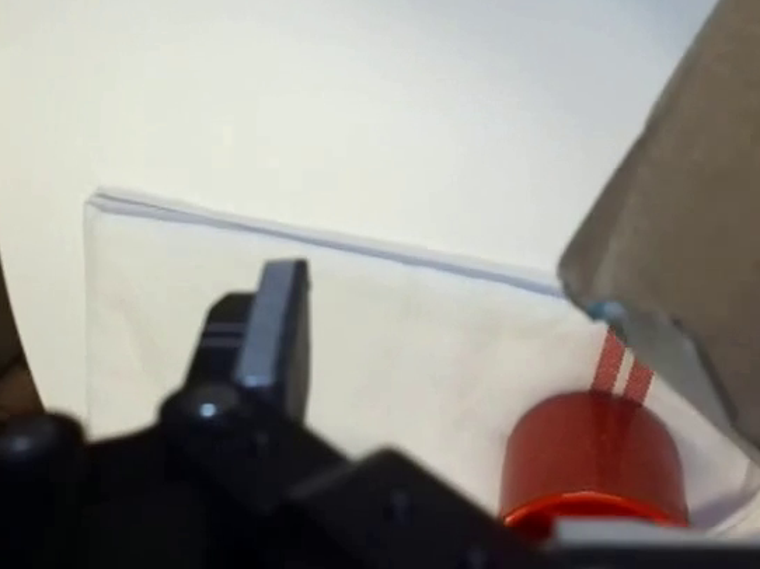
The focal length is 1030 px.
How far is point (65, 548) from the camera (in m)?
0.09
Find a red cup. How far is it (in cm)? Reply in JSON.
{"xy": [593, 468], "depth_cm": 41.6}
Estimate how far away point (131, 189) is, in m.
0.49
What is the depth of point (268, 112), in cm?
45.9
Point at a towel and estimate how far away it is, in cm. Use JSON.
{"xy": [450, 338], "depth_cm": 47.9}
